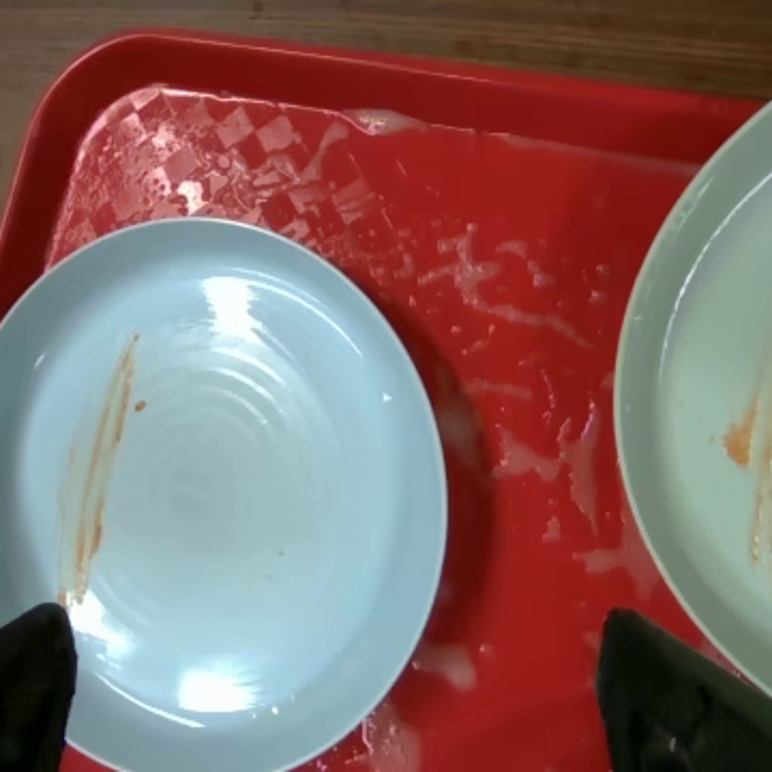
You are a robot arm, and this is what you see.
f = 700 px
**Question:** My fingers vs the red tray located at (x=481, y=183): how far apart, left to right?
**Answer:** 1.8 inches right.

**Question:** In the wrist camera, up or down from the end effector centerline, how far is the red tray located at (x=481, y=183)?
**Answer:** 1.4 inches up.

